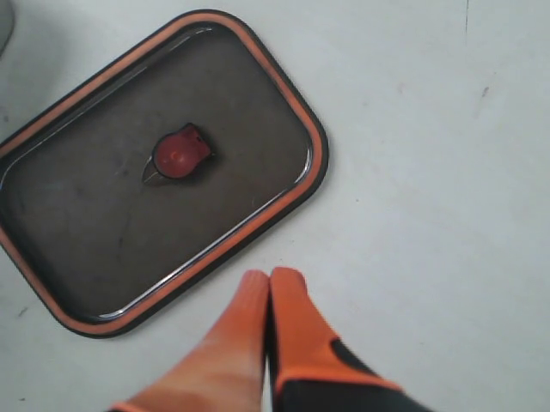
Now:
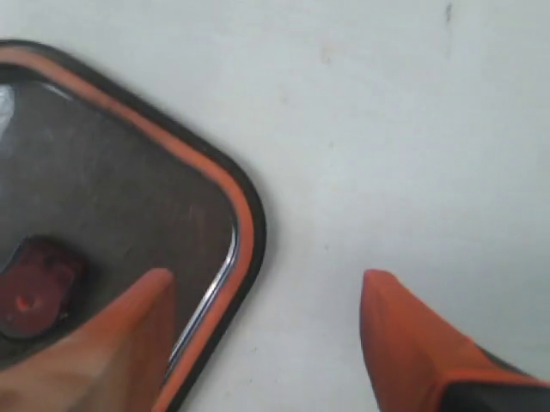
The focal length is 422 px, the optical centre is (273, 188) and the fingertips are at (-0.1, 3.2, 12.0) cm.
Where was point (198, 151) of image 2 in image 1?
[303, 109]
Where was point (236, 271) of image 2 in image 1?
[299, 188]
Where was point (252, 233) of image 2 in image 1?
[318, 169]
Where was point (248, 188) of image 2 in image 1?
[324, 142]
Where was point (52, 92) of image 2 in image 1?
[240, 49]
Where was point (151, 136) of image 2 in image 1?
[283, 92]
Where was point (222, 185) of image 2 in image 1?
[310, 133]
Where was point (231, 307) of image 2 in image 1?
[287, 208]
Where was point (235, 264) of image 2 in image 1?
[300, 184]
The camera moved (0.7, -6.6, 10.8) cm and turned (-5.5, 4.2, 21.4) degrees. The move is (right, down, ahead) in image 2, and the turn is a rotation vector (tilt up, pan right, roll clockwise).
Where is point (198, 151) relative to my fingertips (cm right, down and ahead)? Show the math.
In image 1: (303, 109)
Lens distortion: small
Without the rotation = (303, 109) rotated by (5.5, -4.2, -21.4) degrees = (234, 67)
Parallax in y = 67 - 151 = -84 px
Pixels from centre = 67 - 188 = -121 px
Depth = (focal length * move down - pixels from centre * move ahead) / parallax = (422 * (-6.6) - (-121) * 10.8) / (-84) = (-2785.2 - (-1306.8)) / (-84) = -1478.4 / (-84) = 17.6 cm
Right of the camera = (x - centre x) * depth / focal length = (198 - 273) * 17.6 / 422 = -3.1 cm
Down from the camera = (y - centre y) * depth / focal length = (151 - 188) * 17.6 / 422 = -1.5 cm
Offset = (right, down, depth) - fingertips = (-3.1, -1.5, 17.6) - (-0.1, 3.2, 12.0) = (-3.0, -4.7, 5.6) cm
Between the fingers? no
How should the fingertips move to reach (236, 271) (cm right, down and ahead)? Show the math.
In image 1: (299, 188)
Lens distortion: small
Without the rotation = (299, 188) rotated by (5.5, -4.2, -21.4) degrees = (259, 145)
Parallax in y = 145 - 271 = -126 px
Pixels from centre = 145 - 188 = -43 px
Depth = (focal length * move down - pixels from centre * move ahead) / parallax = (422 * (-6.6) - (-43) * 10.8) / (-126) = (-2785.2 - (-464.4)) / (-126) = -2320.8 / (-126) = 18.4 cm
Right of the camera = (x - centre x) * depth / focal length = (236 - 273) * 18.4 / 422 = -1.6 cm
Down from the camera = (y - centre y) * depth / focal length = (271 - 188) * 18.4 / 422 = 3.6 cm
Offset = (right, down, depth) - fingertips = (-1.6, 3.6, 18.4) - (-0.1, 3.2, 12.0) = (-1.5, 0.4, 6.4) cm
Between the fingers? no
